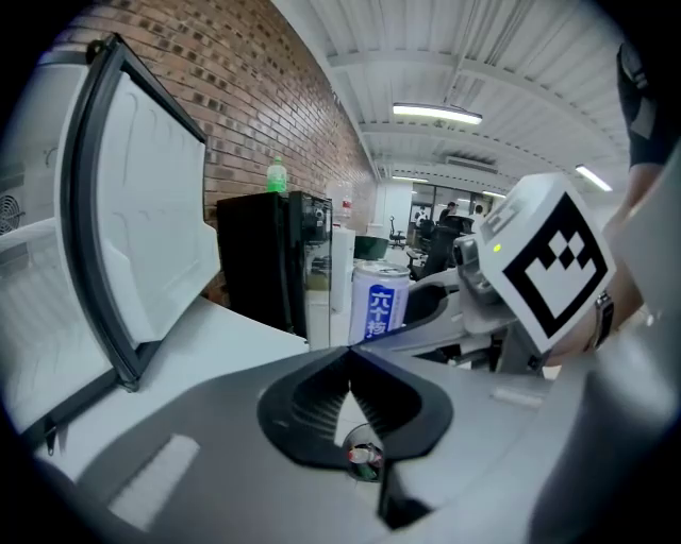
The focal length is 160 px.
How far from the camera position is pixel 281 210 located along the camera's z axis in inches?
19.08

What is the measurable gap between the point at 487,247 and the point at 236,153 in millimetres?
941

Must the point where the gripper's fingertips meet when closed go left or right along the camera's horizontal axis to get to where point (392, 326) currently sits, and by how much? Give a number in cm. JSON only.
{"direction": "right", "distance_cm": 3.2}

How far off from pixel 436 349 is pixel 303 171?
1.409 m

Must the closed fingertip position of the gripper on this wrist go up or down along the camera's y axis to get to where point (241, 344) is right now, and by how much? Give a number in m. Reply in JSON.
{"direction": "down", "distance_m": 0.089}

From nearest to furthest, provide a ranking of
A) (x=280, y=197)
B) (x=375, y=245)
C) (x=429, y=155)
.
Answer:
(x=280, y=197)
(x=375, y=245)
(x=429, y=155)

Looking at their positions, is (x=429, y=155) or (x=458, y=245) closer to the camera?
(x=458, y=245)

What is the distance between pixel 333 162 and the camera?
5.397 feet

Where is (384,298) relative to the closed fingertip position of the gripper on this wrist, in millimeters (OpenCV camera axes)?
(24, -31, 14)

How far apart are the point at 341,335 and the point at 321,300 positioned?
26.99 inches

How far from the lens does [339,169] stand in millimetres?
1860

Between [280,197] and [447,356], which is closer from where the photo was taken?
[447,356]

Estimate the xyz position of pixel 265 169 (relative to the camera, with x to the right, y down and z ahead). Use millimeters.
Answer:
(-456, -579, 778)

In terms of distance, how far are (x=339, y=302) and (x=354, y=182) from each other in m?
2.144

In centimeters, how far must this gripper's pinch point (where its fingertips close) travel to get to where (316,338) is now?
73.9

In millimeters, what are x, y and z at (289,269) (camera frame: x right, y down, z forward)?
(-190, -2, 538)

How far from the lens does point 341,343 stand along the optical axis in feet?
4.058

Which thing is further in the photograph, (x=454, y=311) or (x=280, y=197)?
(x=280, y=197)

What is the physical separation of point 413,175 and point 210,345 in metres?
6.181

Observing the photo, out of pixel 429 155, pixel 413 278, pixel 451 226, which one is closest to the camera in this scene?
pixel 451 226

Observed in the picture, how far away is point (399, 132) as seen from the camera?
2389 millimetres

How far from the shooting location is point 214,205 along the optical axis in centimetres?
54.9

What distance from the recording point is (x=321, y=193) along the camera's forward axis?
1.528m

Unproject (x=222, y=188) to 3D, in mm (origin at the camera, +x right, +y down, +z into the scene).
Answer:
(-541, -362, 566)

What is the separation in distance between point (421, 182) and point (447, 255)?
4886mm

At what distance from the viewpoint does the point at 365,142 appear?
2724 mm

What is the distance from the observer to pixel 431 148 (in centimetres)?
296.0
